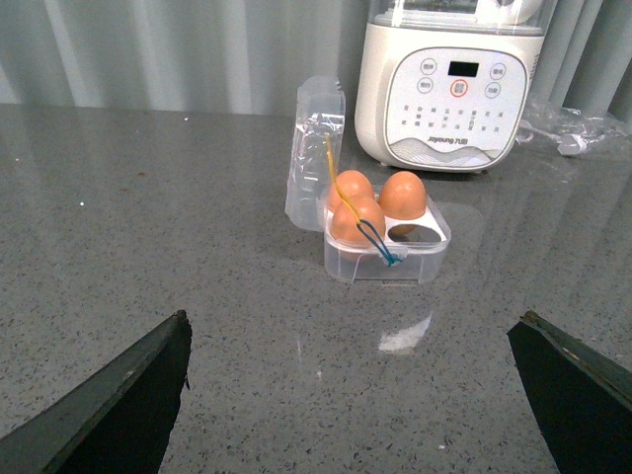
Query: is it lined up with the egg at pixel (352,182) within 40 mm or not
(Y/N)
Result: N.
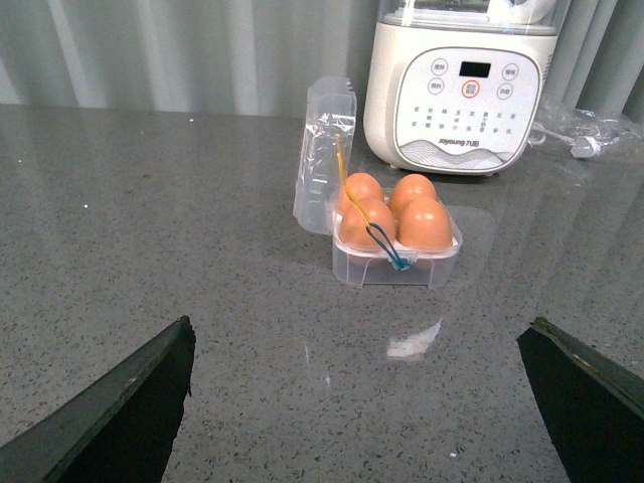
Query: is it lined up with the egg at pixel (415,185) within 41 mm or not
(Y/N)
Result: N.
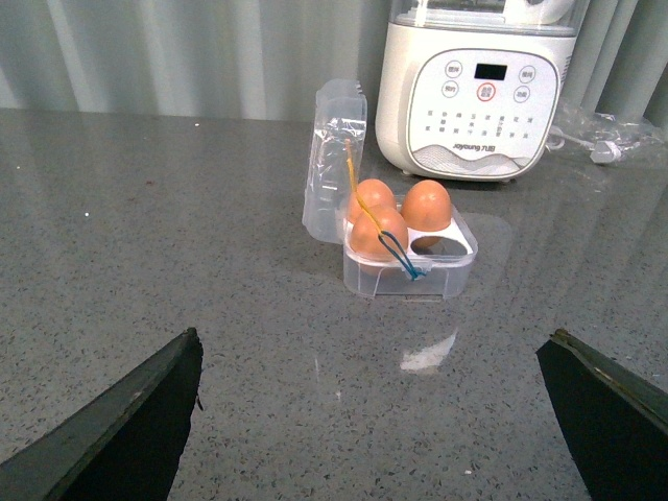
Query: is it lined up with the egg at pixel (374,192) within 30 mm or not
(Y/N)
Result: N.
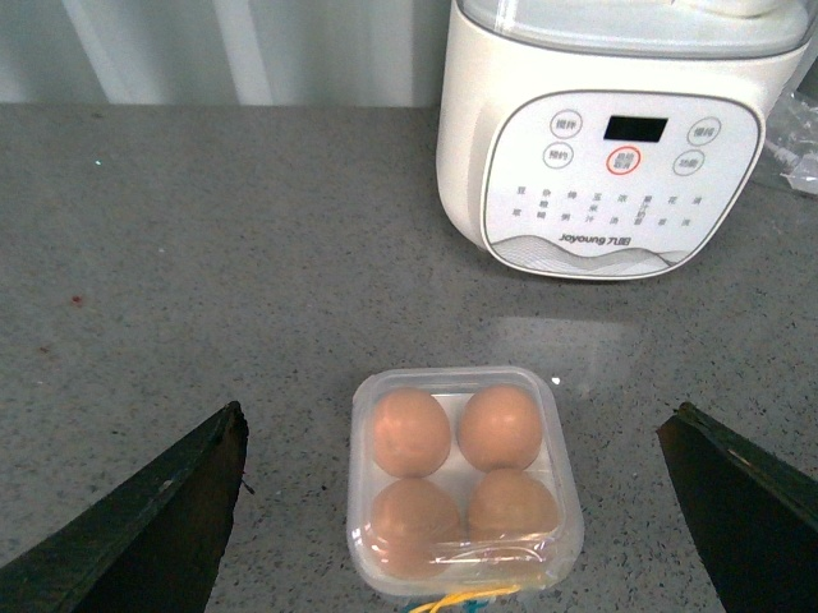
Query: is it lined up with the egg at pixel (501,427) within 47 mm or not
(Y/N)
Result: N.
